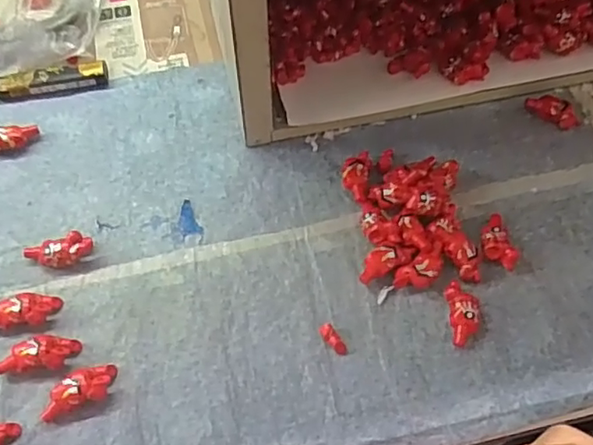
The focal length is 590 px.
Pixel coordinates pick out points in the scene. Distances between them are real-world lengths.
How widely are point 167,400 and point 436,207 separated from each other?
19.5 cm

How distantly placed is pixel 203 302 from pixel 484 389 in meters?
0.167

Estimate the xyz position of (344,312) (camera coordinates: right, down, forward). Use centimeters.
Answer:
(2.8, 5.3, 34.8)

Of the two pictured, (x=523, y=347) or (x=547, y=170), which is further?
(x=547, y=170)

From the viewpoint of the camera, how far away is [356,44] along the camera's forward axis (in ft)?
1.417

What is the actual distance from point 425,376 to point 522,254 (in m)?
0.104

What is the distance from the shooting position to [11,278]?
356 mm

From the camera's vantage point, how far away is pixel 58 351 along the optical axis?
1.057ft

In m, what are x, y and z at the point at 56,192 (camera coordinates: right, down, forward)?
(-0.159, -0.020, 0.388)

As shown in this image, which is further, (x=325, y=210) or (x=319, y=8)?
(x=319, y=8)

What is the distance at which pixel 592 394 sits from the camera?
326mm

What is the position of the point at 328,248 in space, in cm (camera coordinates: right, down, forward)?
(2.0, 1.6, 37.0)

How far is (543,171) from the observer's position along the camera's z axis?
401mm

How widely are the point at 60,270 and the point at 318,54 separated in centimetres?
23.1

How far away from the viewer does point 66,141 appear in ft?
1.343

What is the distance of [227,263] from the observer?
14.29 inches

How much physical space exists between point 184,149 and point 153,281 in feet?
0.330

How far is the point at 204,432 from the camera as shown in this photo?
0.312 m

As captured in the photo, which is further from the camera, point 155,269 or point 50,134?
point 50,134

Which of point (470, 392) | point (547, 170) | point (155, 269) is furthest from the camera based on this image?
point (547, 170)

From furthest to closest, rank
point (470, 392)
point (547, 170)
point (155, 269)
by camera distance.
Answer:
point (547, 170)
point (155, 269)
point (470, 392)

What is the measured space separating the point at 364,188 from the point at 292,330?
4.09 inches

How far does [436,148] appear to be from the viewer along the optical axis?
0.409m
